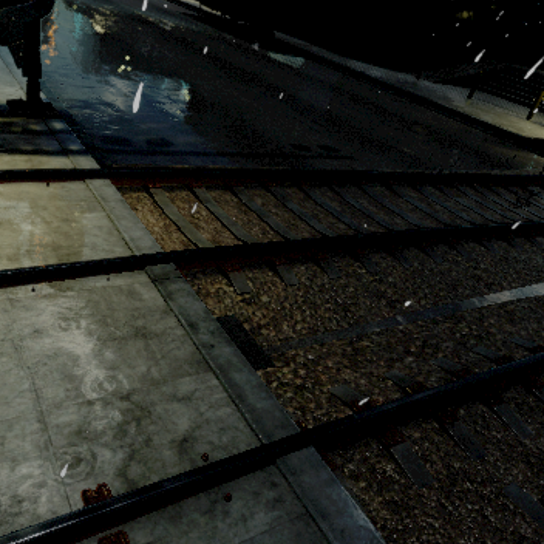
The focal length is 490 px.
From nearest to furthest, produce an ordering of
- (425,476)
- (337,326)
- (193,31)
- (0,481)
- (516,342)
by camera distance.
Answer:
(0,481)
(425,476)
(337,326)
(516,342)
(193,31)

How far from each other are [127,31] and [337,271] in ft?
57.5

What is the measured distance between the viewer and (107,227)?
5251 mm

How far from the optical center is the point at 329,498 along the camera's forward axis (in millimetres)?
3091

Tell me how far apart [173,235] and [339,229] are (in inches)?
101

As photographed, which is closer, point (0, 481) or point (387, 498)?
point (0, 481)

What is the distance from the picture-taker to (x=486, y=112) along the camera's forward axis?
2096 cm

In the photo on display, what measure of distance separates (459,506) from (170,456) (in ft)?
6.61

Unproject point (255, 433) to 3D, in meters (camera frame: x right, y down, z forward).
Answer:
(-0.12, 1.11, 3.39)

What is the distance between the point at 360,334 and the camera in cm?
519

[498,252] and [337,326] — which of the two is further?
[498,252]

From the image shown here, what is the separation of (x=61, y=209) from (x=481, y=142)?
47.7 ft

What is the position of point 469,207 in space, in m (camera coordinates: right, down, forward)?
(3.66, -1.20, 9.61)

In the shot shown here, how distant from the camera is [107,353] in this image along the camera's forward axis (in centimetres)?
366

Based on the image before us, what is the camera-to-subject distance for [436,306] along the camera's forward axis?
20.3ft

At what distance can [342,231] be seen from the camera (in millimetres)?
7198

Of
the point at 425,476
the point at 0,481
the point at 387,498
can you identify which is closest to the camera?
the point at 0,481

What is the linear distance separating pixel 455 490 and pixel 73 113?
873cm

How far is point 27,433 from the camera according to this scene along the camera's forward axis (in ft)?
9.53

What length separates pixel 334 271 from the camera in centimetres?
598

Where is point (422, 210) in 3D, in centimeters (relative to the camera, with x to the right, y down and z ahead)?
(258, -106, 882)

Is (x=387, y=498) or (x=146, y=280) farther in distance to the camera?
(x=146, y=280)

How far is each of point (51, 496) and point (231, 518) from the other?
1.01 meters
